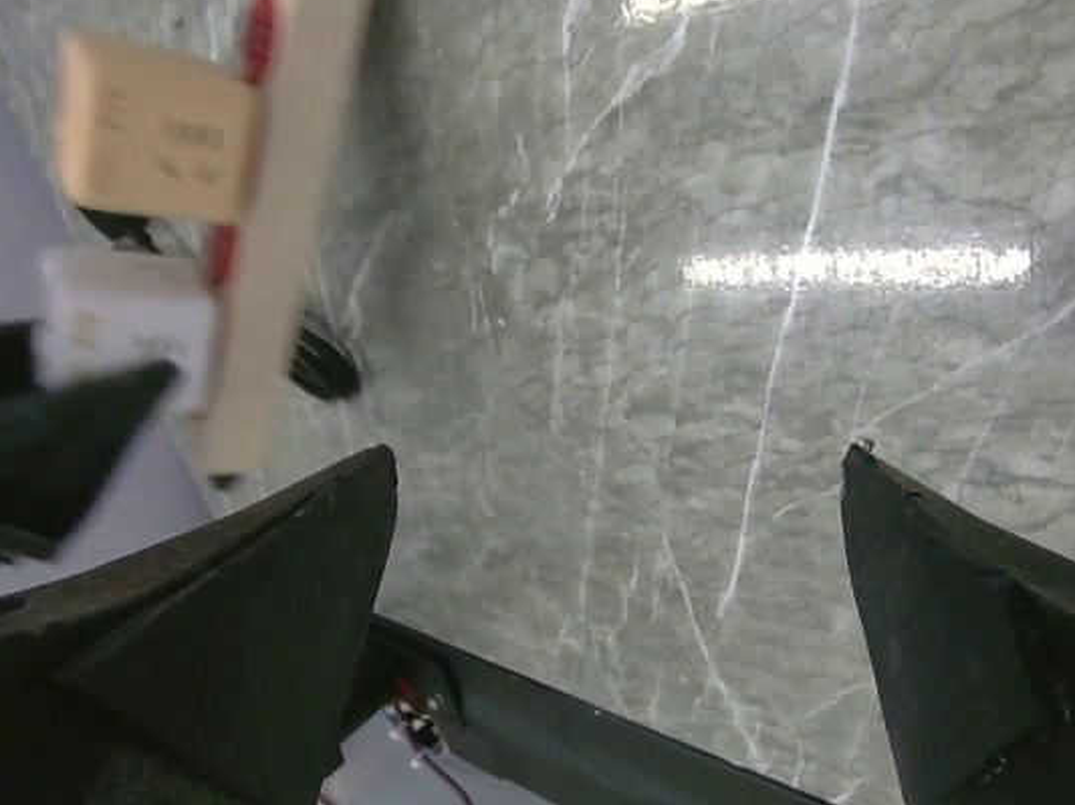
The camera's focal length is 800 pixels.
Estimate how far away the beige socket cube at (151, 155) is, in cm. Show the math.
Real size: about 6.1 cm
Opposite edges: (144, 215), (164, 49)
Size in pixels = sqrt((164 - 144)^2 + (215 - 49)^2) = 167 px
Depth = focal length * real size / size in pixels = 800 * 6.1 / 167 = 29.2 cm
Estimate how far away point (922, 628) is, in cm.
10.2
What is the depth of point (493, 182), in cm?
34.1
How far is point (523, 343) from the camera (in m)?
0.375
